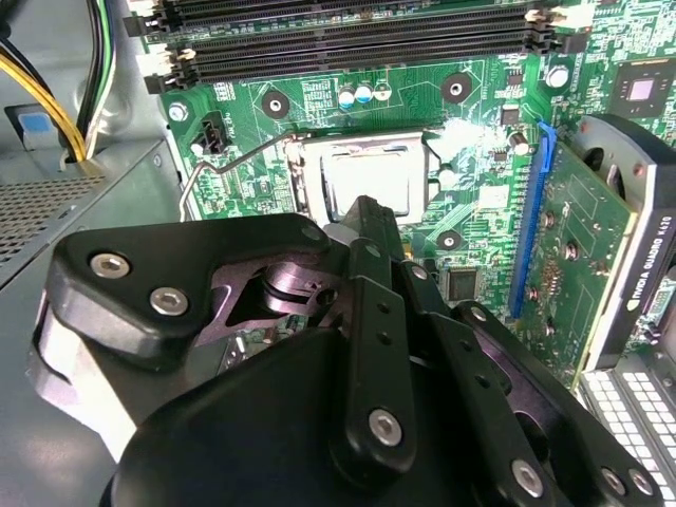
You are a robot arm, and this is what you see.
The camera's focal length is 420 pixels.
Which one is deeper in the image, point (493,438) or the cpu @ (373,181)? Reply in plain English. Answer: That's the cpu @ (373,181).
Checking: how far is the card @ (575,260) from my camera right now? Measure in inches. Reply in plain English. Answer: The depth is 6.0in.
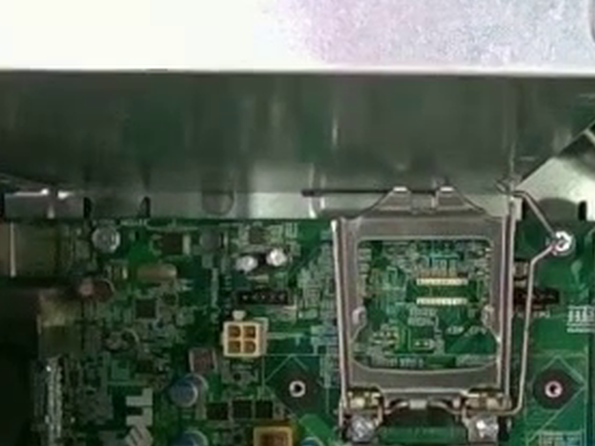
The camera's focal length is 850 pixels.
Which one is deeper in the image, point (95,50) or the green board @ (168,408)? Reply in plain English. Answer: That's the green board @ (168,408).
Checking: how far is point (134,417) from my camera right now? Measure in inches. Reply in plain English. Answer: The depth is 10.1in.
